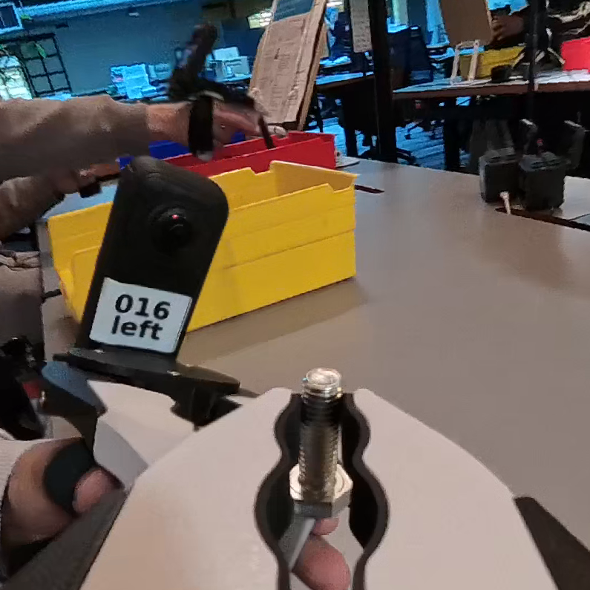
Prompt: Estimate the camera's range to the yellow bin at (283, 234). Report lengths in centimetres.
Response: The camera is 60.6 centimetres from the yellow bin at (283, 234).

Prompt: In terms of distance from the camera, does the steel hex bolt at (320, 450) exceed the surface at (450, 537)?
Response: yep

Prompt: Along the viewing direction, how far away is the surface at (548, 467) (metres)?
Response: About 0.306 metres.

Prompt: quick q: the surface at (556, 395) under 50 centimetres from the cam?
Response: yep

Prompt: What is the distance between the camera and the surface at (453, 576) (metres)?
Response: Roughly 0.074 metres from the viewpoint.

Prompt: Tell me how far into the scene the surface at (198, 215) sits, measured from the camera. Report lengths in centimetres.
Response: I'd estimate 26.8 centimetres.

